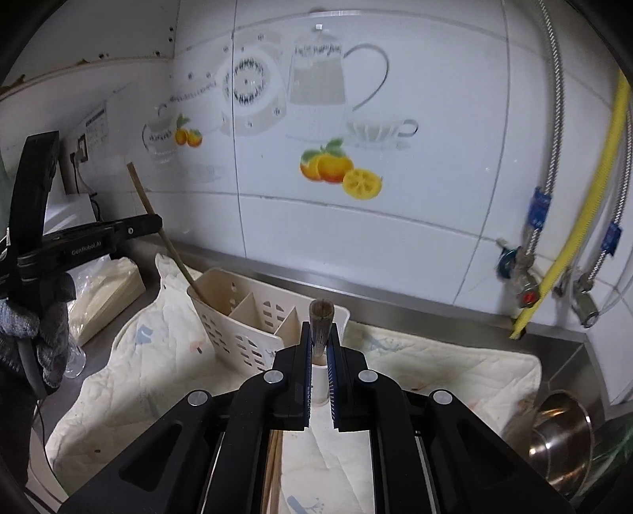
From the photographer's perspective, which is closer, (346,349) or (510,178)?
(346,349)

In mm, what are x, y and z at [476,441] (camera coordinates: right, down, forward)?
(47, 51, 46)

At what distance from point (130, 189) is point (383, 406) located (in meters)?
0.61

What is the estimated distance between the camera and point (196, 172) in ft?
1.10

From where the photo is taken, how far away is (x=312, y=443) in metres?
0.25

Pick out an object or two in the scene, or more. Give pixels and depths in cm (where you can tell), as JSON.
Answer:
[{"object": "steel ladle bowl", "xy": [562, 435]}, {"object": "pale quilted cloth", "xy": [435, 372], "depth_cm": 31.8}, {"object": "cream utensil caddy", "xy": [245, 316]}, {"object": "chopstick", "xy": [165, 238], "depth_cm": 23.1}]

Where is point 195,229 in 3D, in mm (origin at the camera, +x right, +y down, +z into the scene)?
(-222, -73, 407)

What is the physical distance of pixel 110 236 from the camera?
13.0cm

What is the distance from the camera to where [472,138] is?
0.19 m

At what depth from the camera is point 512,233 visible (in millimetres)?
224

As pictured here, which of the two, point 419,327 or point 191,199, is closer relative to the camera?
point 419,327

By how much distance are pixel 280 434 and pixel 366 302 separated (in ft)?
0.70

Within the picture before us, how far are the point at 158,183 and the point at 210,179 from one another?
14.9cm

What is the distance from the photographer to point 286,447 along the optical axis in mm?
248

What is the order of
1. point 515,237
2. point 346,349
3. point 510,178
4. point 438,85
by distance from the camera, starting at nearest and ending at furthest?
point 346,349 < point 438,85 < point 510,178 < point 515,237

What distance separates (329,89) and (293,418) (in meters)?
0.29

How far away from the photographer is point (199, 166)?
328mm

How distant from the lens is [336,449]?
0.25m
